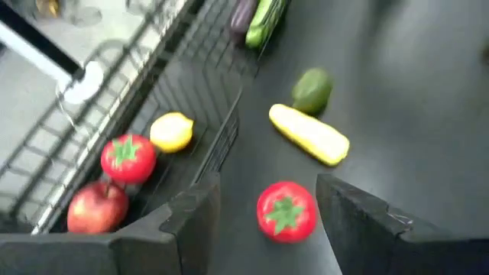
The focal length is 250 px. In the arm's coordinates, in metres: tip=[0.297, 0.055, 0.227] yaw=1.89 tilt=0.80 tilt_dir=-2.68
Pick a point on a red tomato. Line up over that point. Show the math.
Red tomato: pixel (286, 205)
Where the gripper would land: (279, 225)
Gap right in the picture ≈ 0.008 m
Gap up in the picture ≈ 0.020 m
Picture right, in the arm's axes = (cos(yaw), sin(yaw)) = (cos(1.89), sin(1.89)) = (-0.314, 0.949)
Picture up, in the arm's axes = (-sin(yaw), cos(yaw)) = (-0.949, -0.314)
Move = gap right · picture right + gap up · picture up = 0.008 · (-0.314, 0.949) + 0.020 · (-0.949, -0.314) = (-0.021, 0.001) m
New position = tip + move = (0.297, 0.055) + (-0.021, 0.001) = (0.276, 0.056) m
Length of the move = √((-0.021)² + 0.001²) = 0.021 m
Lined up to begin with (within 0.02 m)? 0.021 ≥ 0.02, so no
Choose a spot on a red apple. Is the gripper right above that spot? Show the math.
Red apple: pixel (99, 205)
Where the gripper would land: (279, 225)
Gap right in the picture ≈ -0.221 m
Gap up in the picture ≈ 0.026 m
Picture right, in the arm's axes = (cos(yaw), sin(yaw)) = (cos(1.89), sin(1.89)) = (-0.314, 0.949)
Picture up, in the arm's axes = (-sin(yaw), cos(yaw)) = (-0.949, -0.314)
Move = gap right · picture right + gap up · picture up = -0.221 · (-0.314, 0.949) + 0.026 · (-0.949, -0.314) = (0.045, -0.218) m
New position = tip + move = (0.297, 0.055) + (0.045, -0.218) = (0.342, -0.163) m
Length of the move = √(0.045² + (-0.218)²) = 0.223 m
Lined up (within 0.02 m)? 0.223 ≥ 0.02, so no
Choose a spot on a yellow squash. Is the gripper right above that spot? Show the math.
Yellow squash: pixel (315, 136)
Where the gripper would land: (279, 225)
Gap right in the picture ≈ 0.052 m
Gap up in the picture ≈ 0.111 m
Picture right, in the arm's axes = (cos(yaw), sin(yaw)) = (cos(1.89), sin(1.89)) = (-0.314, 0.949)
Picture up, in the arm's axes = (-sin(yaw), cos(yaw)) = (-0.949, -0.314)
Move = gap right · picture right + gap up · picture up = 0.052 · (-0.314, 0.949) + 0.111 · (-0.949, -0.314) = (-0.122, 0.014) m
New position = tip + move = (0.297, 0.055) + (-0.122, 0.014) = (0.175, 0.069) m
Length of the move = √((-0.122)² + 0.014²) = 0.123 m
Lined up (within 0.02 m)? 0.123 ≥ 0.02, so no
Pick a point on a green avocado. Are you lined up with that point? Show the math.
Green avocado: pixel (313, 88)
Where the gripper would land: (279, 225)
Gap right in the picture ≈ 0.056 m
Gap up in the picture ≈ 0.179 m
Picture right, in the arm's axes = (cos(yaw), sin(yaw)) = (cos(1.89), sin(1.89)) = (-0.314, 0.949)
Picture up, in the arm's axes = (-sin(yaw), cos(yaw)) = (-0.949, -0.314)
Move = gap right · picture right + gap up · picture up = 0.056 · (-0.314, 0.949) + 0.179 · (-0.949, -0.314) = (-0.187, -0.003) m
New position = tip + move = (0.297, 0.055) + (-0.187, -0.003) = (0.110, 0.052) m
Length of the move = √((-0.187)² + (-0.003)²) = 0.187 m
Lined up (within 0.02 m)? 0.187 ≥ 0.02, so no
